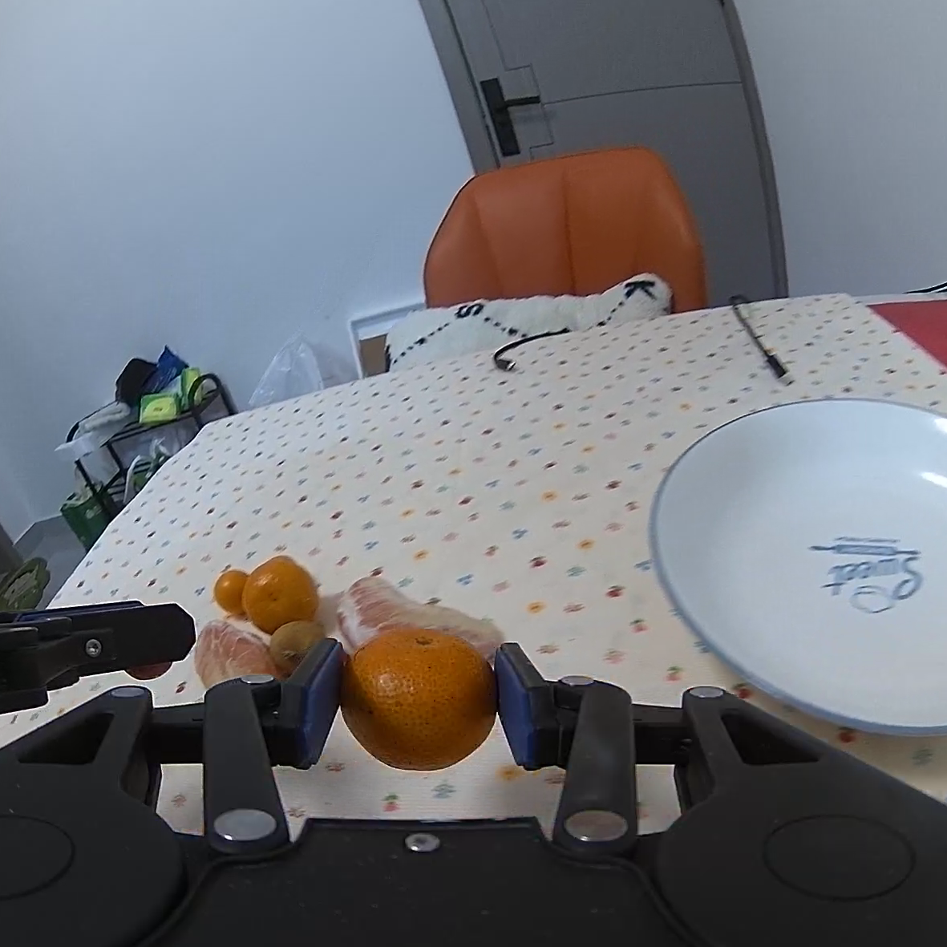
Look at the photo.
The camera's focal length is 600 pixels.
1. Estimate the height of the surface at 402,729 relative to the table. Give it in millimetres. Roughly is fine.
94 mm.
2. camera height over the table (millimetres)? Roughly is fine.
192 mm.
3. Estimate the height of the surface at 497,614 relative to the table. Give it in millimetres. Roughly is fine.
0 mm.
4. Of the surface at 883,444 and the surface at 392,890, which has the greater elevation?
The surface at 392,890.
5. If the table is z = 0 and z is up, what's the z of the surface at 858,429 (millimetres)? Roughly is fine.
28 mm.
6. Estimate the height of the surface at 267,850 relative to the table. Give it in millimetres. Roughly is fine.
141 mm.
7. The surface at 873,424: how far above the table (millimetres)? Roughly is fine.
31 mm.
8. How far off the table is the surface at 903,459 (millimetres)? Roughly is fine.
19 mm.
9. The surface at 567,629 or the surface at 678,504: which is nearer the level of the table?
The surface at 567,629.
